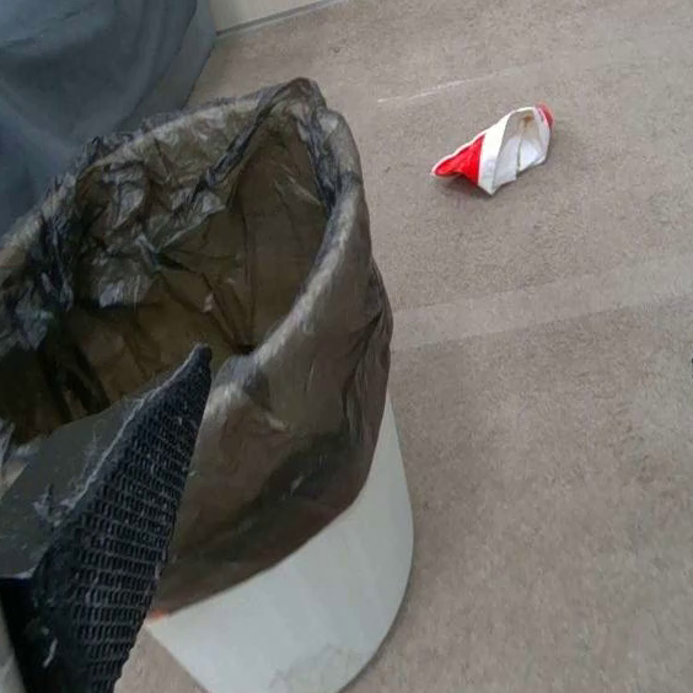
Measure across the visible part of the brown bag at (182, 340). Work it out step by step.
True span ≈ 27.3 cm
Opposite edges: (41, 205), (350, 502)
Span in the image = √((350 - 41)² + (502 - 205)²) = 429 px
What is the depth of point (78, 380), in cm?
42.8
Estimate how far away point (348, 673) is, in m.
0.452
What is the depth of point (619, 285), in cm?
65.9
